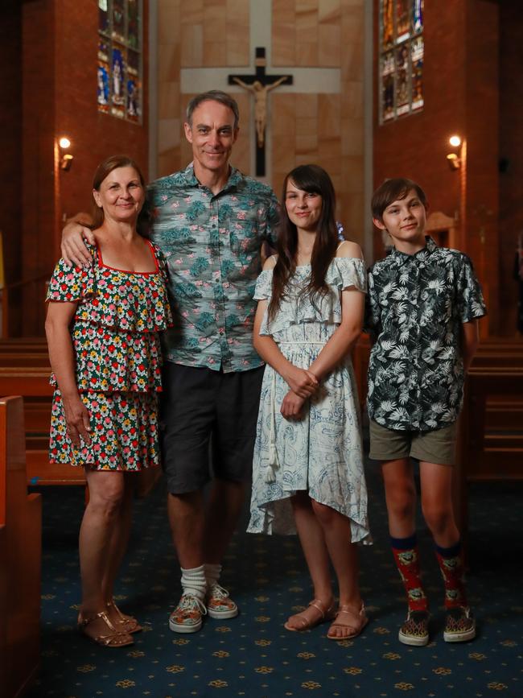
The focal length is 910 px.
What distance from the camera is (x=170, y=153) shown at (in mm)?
17094

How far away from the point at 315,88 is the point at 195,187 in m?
14.6

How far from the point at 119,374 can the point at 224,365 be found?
1.47ft

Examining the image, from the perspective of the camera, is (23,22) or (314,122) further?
(314,122)

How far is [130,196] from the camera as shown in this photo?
3139 mm

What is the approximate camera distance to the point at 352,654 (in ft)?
9.70

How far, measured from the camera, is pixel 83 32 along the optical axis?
1504 centimetres

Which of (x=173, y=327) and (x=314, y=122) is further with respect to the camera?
(x=314, y=122)

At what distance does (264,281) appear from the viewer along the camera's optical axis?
3.24 m

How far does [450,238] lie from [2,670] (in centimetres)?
1294

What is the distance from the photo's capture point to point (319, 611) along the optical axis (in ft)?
10.6

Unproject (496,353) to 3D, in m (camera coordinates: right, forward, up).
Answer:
(1.71, 6.60, -0.03)

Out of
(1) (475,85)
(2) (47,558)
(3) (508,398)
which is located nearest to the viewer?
(2) (47,558)

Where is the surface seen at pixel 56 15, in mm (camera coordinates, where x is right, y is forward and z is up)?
(-3207, 14188, 5216)

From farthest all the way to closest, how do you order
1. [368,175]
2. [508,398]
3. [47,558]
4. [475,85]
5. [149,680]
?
[368,175] > [475,85] > [508,398] > [47,558] > [149,680]

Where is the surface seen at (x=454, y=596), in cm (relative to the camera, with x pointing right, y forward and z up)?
(66, 310, -85)

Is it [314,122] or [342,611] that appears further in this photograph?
[314,122]

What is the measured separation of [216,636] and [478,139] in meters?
12.3

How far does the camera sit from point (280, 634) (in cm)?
315

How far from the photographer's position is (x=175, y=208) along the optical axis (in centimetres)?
336

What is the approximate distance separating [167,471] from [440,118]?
12773 mm

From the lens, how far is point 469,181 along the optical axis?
45.9 ft

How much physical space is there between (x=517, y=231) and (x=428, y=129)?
2396mm
